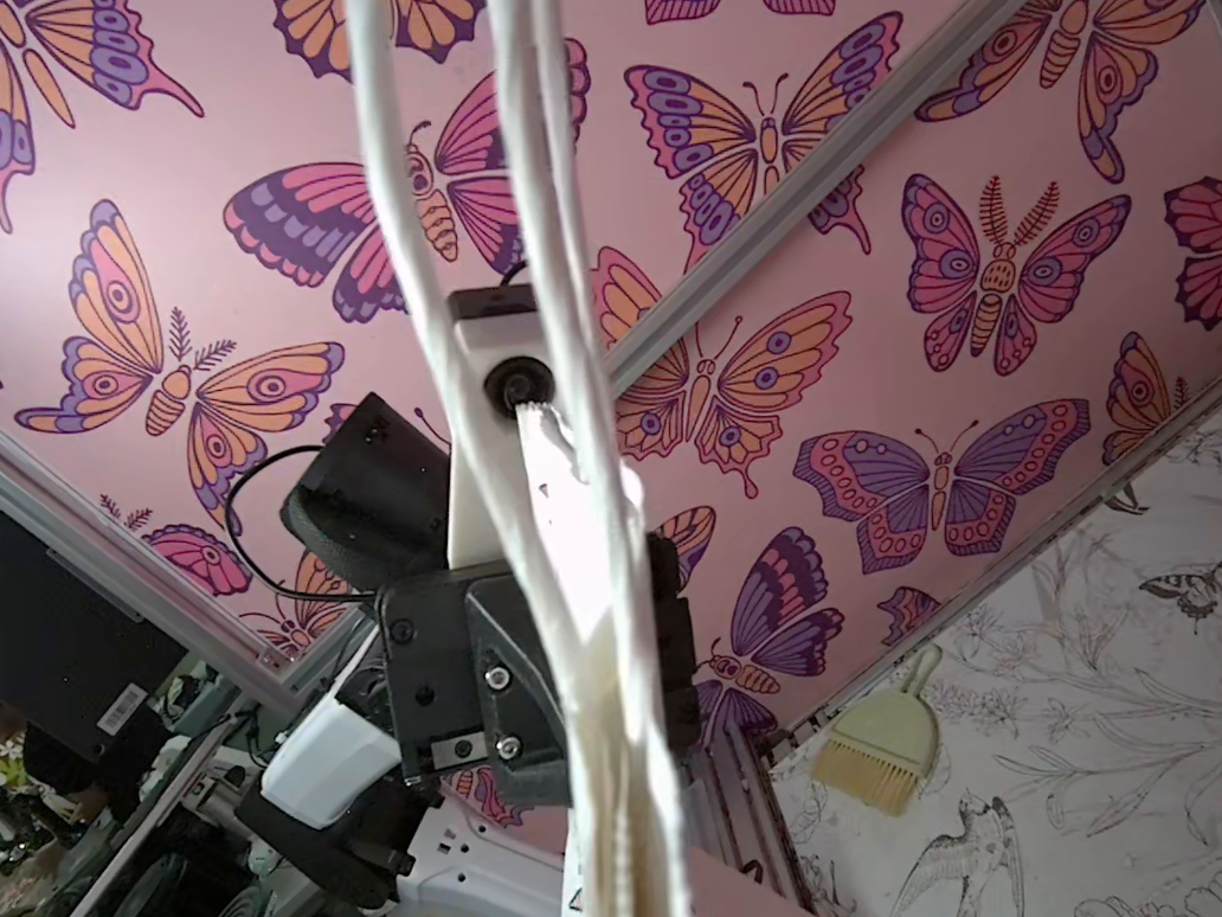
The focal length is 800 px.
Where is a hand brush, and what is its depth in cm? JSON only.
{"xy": [880, 744], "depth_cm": 74.4}
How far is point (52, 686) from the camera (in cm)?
81.7
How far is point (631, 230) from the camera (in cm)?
68.7
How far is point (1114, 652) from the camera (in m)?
0.63
